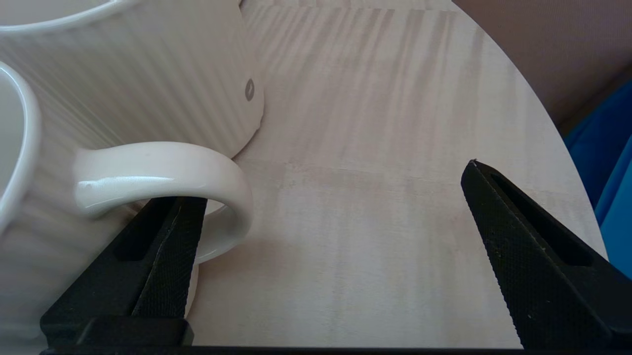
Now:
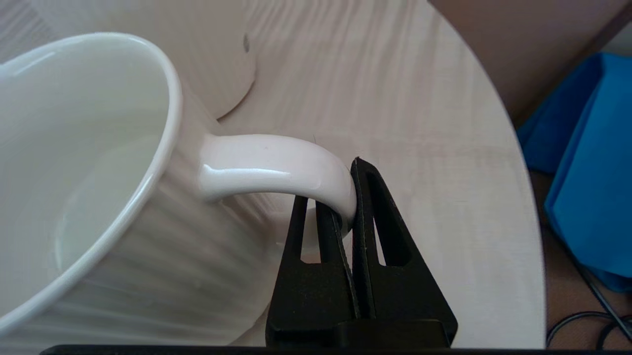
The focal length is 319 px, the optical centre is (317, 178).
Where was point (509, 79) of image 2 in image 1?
[542, 97]
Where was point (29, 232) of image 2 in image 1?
out of view
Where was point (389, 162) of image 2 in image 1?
[429, 208]
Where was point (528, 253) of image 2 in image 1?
hidden
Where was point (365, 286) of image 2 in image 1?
on the gripper
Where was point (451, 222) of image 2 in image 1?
hidden
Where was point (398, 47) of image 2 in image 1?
[436, 67]
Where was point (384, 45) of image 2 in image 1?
[420, 64]
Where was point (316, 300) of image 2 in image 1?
on the gripper
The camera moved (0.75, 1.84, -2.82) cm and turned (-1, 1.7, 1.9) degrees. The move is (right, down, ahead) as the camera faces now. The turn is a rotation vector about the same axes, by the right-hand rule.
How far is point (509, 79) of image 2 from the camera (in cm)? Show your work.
In image 1: (542, 97)
Lens distortion: small
Corrected for the turn = (542, 97) rotated by (1, -1.7, -1.9) degrees = (526, 86)
Disparity in x = 526 - 509 = 17 px
Pixels from centre = 526 - 317 = 209 px
Depth = (focal length · move right - pixels from centre · move ahead) / disparity = (319 · 0.75 - 209 · (-2.82)) / 17 = (239.25 - (-589.38)) / 17 = 828.63 / 17 = 48.7 cm
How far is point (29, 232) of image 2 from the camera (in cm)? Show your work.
In image 1: out of view, so can't triangulate
Depth ≈ 11.3 cm
